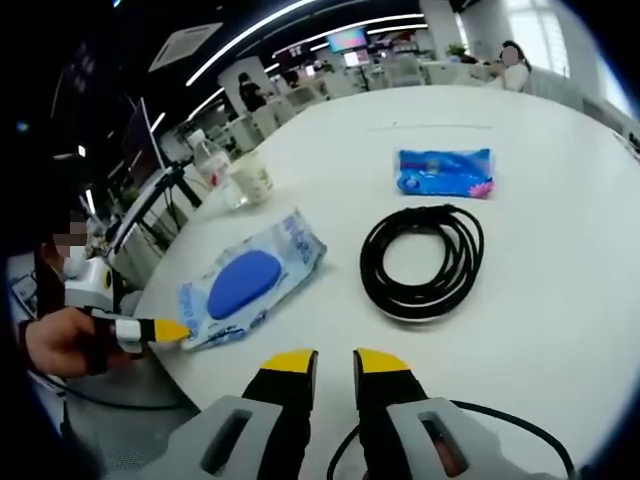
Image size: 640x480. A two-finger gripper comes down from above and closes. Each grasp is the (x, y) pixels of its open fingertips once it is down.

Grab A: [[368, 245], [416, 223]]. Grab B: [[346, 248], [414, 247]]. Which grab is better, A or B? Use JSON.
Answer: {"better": "B", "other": "too_narrow"}

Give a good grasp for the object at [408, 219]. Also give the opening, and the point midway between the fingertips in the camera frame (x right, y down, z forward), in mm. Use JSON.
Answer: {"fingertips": [[423, 251], [491, 240]], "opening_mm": 70, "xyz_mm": [118, -3, 167]}

